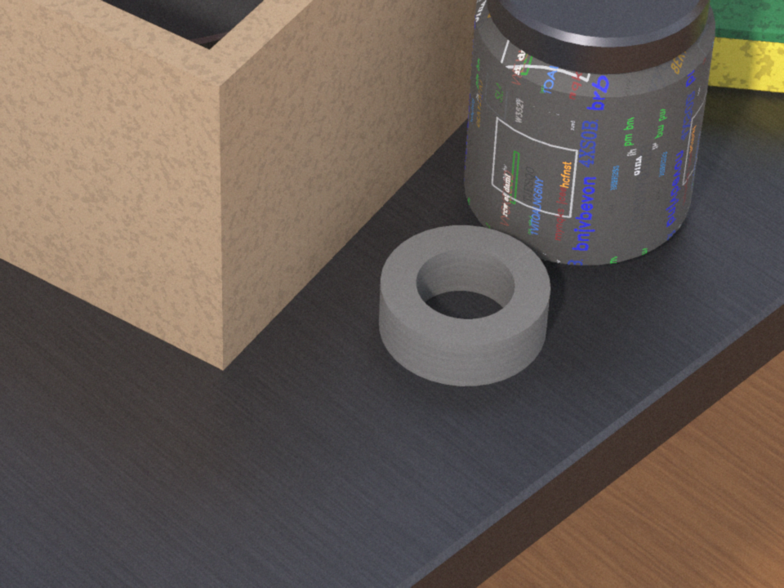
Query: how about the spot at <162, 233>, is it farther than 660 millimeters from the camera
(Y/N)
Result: Y
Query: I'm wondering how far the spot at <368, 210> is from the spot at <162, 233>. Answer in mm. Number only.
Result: 98
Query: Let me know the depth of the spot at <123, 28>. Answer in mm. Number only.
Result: 852
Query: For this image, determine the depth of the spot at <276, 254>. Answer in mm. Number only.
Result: 918
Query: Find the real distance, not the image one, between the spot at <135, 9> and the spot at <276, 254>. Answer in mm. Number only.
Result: 158
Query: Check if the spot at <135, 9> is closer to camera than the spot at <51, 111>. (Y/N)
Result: N
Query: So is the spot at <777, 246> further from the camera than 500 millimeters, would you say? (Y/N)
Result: Y
